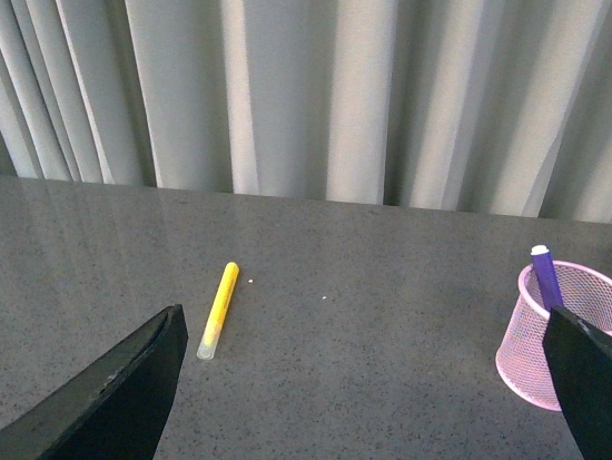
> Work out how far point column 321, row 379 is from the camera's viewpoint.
~0.394 meters
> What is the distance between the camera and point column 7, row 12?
~0.560 meters
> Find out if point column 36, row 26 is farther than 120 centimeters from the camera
No
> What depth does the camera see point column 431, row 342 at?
~0.434 meters
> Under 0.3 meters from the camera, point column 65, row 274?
No
